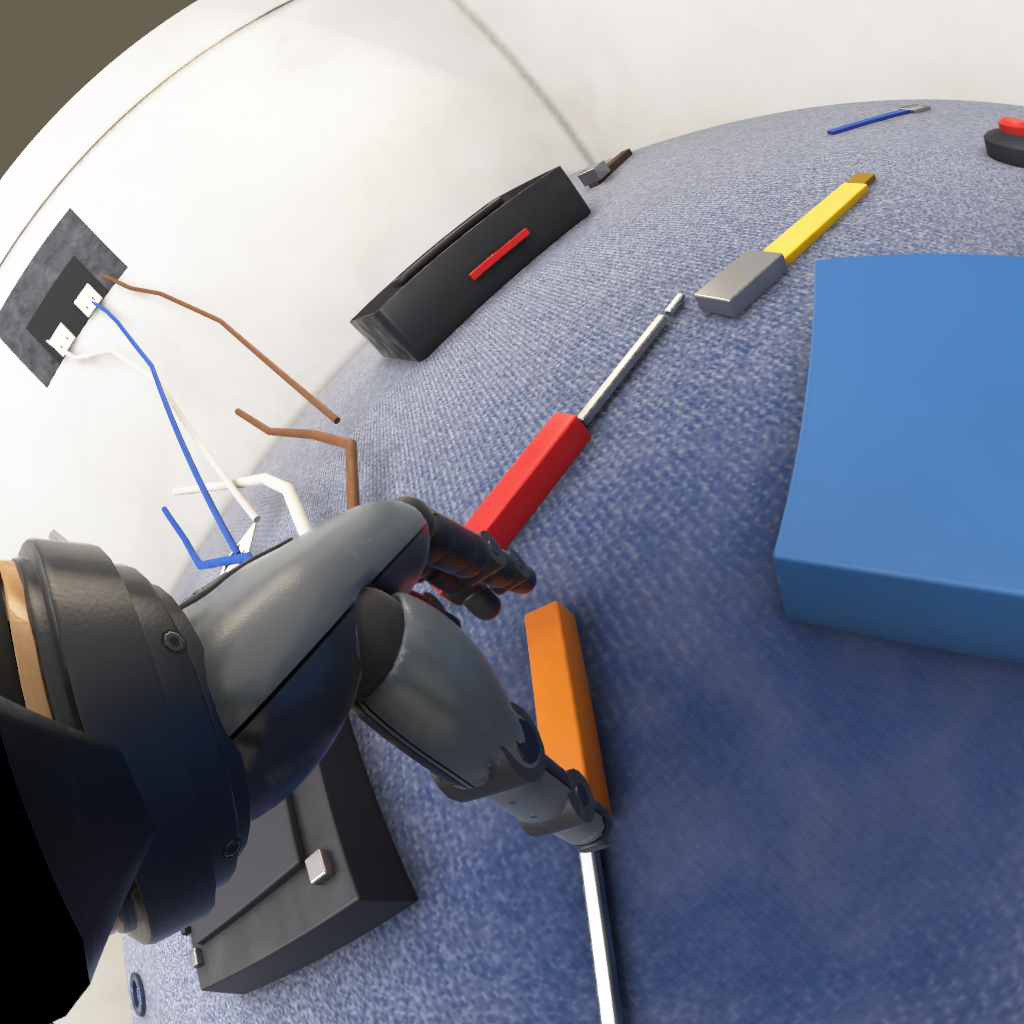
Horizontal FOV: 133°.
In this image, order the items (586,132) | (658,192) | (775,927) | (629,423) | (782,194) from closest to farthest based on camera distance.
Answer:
1. (775,927)
2. (629,423)
3. (782,194)
4. (658,192)
5. (586,132)

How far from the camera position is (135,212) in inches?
31.75

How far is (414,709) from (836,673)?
0.171m

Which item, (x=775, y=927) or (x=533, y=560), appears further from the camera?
(x=533, y=560)

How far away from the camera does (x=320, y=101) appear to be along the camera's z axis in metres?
0.940

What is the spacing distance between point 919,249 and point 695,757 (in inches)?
17.24

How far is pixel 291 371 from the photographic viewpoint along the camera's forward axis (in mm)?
1307

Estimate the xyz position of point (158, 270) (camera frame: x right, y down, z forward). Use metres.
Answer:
(-1.141, -0.779, 0.939)

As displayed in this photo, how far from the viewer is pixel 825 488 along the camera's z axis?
0.135m

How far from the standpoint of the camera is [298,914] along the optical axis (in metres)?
0.161

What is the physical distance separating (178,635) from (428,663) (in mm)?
48

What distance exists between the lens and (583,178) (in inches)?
38.75

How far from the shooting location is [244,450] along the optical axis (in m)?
1.317

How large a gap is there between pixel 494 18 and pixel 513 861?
2267 millimetres

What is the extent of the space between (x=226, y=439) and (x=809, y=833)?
5.368ft

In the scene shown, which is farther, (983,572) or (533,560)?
(533,560)

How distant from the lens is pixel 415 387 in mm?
695

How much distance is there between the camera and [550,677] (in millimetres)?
207

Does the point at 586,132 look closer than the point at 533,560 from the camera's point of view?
No

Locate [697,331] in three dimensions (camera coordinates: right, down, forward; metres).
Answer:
(0.160, -0.156, 0.335)

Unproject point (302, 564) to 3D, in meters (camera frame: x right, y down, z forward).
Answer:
(-0.040, 0.010, 0.076)

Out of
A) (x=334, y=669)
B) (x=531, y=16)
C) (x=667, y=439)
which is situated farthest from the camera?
(x=531, y=16)

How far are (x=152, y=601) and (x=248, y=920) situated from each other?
0.331 meters
